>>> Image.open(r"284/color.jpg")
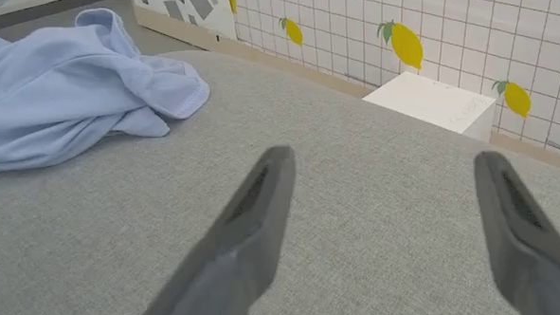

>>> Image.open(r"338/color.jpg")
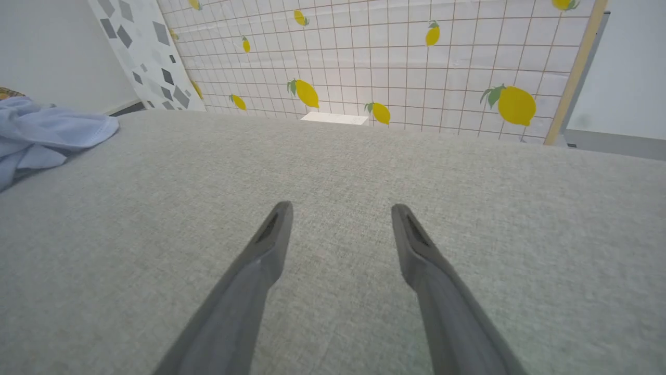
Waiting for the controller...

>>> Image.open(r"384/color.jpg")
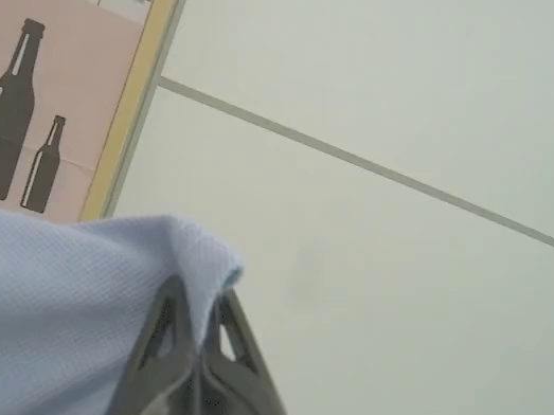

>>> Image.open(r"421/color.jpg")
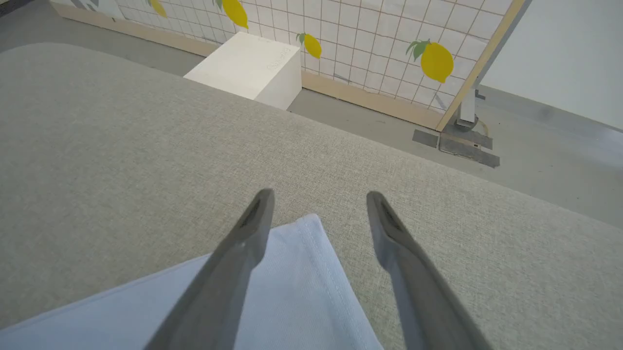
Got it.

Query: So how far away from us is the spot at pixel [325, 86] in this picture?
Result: Roughly 793 millimetres.
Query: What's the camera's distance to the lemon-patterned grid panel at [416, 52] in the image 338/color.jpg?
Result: Roughly 630 millimetres.
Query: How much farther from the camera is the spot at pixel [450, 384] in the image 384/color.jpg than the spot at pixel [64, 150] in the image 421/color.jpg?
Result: 785 millimetres.
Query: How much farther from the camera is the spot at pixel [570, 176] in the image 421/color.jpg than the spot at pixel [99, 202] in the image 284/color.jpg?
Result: 297 millimetres.
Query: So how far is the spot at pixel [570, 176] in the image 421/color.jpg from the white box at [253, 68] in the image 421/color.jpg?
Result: Roughly 962 millimetres.
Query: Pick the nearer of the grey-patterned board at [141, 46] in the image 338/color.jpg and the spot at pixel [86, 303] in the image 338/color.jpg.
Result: The spot at pixel [86, 303] in the image 338/color.jpg.
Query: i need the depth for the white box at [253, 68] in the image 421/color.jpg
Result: Roughly 661 millimetres.
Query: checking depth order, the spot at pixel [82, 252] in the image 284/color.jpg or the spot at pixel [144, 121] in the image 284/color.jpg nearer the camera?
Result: The spot at pixel [82, 252] in the image 284/color.jpg.
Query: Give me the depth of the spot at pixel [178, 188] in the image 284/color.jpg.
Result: Roughly 364 millimetres.
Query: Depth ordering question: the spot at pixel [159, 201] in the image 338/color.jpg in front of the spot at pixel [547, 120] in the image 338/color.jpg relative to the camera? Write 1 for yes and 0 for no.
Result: 1
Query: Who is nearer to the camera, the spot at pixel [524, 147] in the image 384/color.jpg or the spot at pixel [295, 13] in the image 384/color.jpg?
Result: The spot at pixel [295, 13] in the image 384/color.jpg.
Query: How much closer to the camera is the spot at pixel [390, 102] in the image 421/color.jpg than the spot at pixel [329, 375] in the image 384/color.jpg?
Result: 169 millimetres.
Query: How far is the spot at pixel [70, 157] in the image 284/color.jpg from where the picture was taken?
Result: Roughly 407 millimetres.
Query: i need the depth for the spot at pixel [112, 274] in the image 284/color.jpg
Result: Roughly 304 millimetres.
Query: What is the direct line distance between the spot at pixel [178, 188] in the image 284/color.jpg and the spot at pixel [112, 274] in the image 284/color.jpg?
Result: Roughly 81 millimetres.
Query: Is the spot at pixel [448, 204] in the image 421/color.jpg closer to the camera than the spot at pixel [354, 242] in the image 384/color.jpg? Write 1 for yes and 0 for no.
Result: 1
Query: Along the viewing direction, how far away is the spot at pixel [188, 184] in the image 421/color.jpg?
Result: Roughly 192 millimetres.
